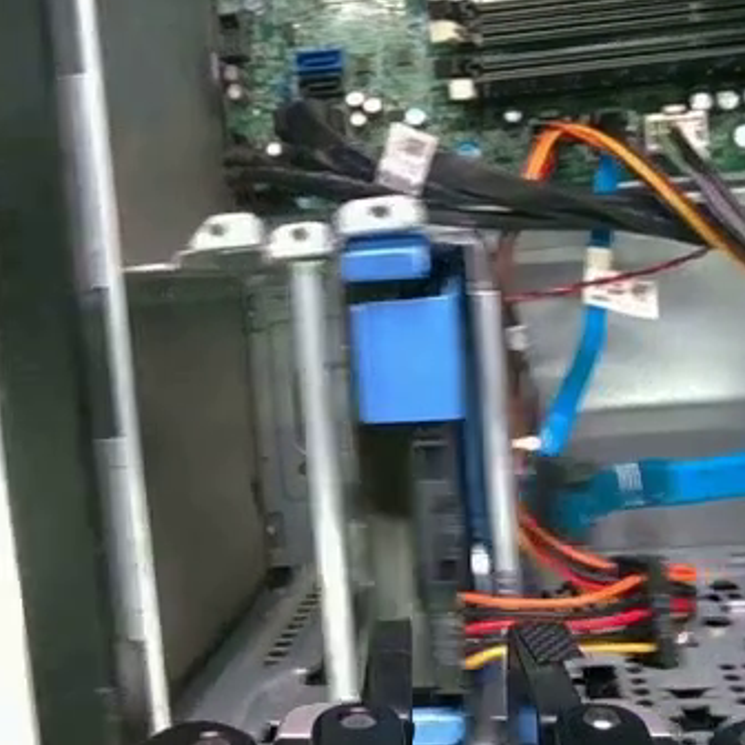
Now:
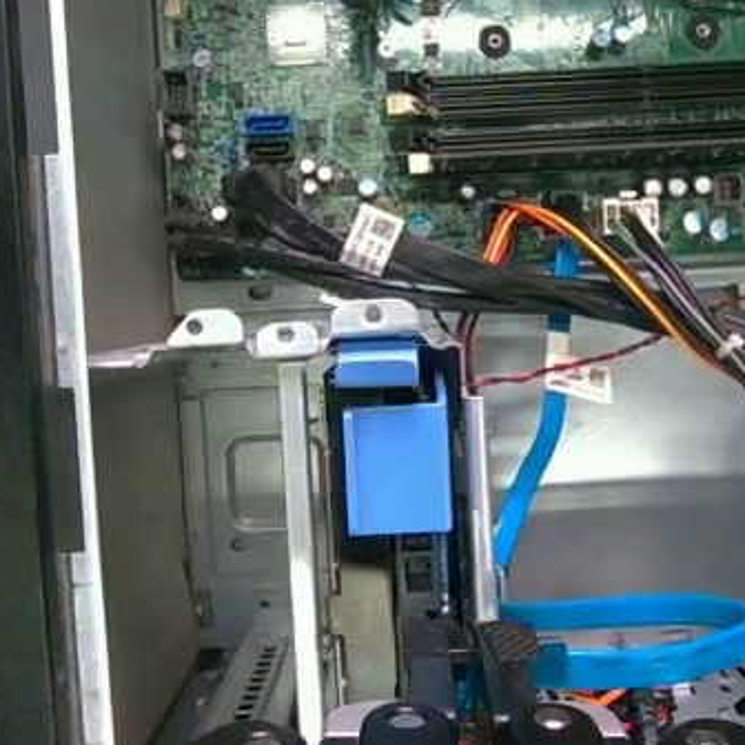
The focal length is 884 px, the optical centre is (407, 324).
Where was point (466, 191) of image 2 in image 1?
[511, 115]
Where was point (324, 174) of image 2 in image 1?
[372, 105]
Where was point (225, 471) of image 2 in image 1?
[291, 399]
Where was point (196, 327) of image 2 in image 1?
[218, 230]
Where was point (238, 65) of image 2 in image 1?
[289, 6]
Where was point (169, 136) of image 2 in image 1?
[224, 77]
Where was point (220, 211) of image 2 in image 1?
[275, 147]
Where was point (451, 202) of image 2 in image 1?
[498, 128]
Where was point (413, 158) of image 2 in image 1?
[455, 84]
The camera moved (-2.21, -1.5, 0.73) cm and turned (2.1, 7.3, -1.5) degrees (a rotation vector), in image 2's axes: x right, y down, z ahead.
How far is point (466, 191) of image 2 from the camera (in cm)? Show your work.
Same point in image 1: (511, 115)
Lens distortion: small
Without the rotation = (511, 115) rotated by (-2.1, -7.3, 1.5) degrees = (402, 152)
Parallax in x = 402 - 466 = -64 px
Pixels from centre = 402 - 407 = -5 px
Depth = (focal length * move right - pixels from centre * move ahead) / parallax = (884 * (-2.21) - (-5) * 0.73) / (-64) = (-1953.64 - (-3.65)) / (-64) = -1949.99 / (-64) = 30.5 cm
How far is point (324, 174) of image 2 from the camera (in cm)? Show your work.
Same point in image 1: (372, 105)
Lens distortion: small
Without the rotation = (372, 105) rotated by (-2.1, -7.3, 1.5) degrees = (264, 134)
Parallax in x = 264 - 324 = -60 px
Pixels from centre = 264 - 407 = -143 px
Depth = (focal length * move right - pixels from centre * move ahead) / parallax = (884 * (-2.21) - (-143) * 0.73) / (-60) = (-1953.64 - (-104.39)) / (-60) = -1849.25 / (-60) = 30.8 cm
